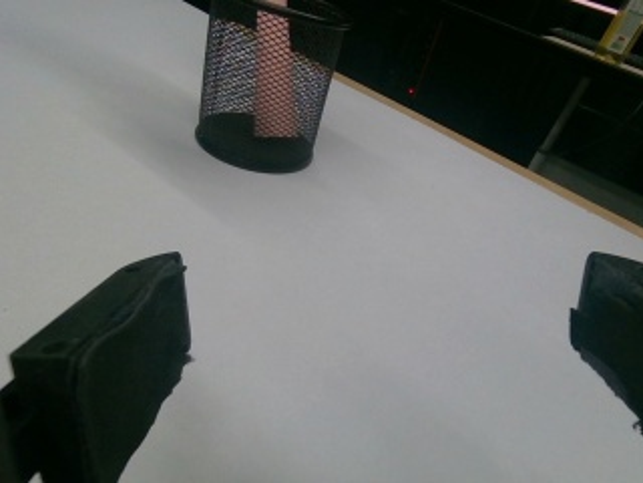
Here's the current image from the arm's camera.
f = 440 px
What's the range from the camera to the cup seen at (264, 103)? approximately 10.4 in
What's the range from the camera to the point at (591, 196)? approximately 61.5 in
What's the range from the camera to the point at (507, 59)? approximately 62.0 in
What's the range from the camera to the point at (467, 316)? approximately 8.7 in
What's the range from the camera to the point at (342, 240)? approximately 9.8 in
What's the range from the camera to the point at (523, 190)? approximately 15.4 in
